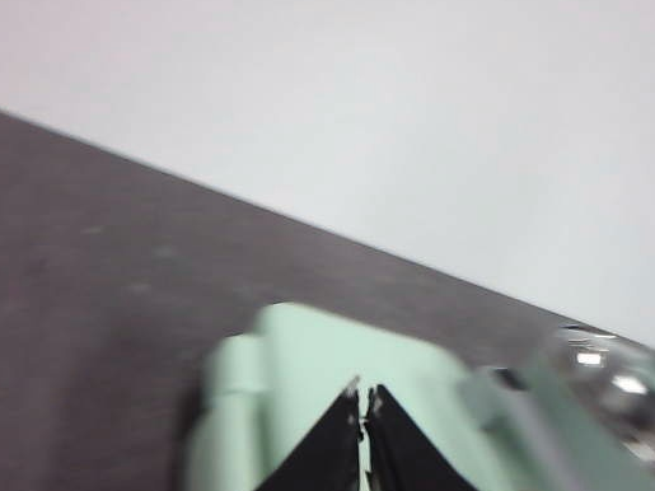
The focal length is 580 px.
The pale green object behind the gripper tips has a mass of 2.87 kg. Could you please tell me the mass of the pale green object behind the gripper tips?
2.87 kg
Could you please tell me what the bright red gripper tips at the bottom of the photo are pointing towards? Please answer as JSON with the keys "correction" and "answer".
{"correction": "The gripper tips are black or very dark, not bright red.", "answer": "They point upwards in the image, in front of a pale green object."}
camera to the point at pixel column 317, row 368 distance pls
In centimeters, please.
34.1cm
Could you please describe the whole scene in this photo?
A close, blurry view shows pale mint-green objects resting against a dark brownish-grey surface, with a plain whitish area above. Dark gripper tips point up from the bottom edge, and a shiny, rounded, glass-like or metallic item sits at the right. The boundary between the dark surface and the white area slopes down from left to right.
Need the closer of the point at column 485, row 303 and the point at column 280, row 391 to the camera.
The point at column 280, row 391
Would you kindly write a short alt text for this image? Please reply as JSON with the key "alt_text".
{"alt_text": "Blurry close-up of a dark gripper in front of pale green objects on a dark surface, with a whitish background."}
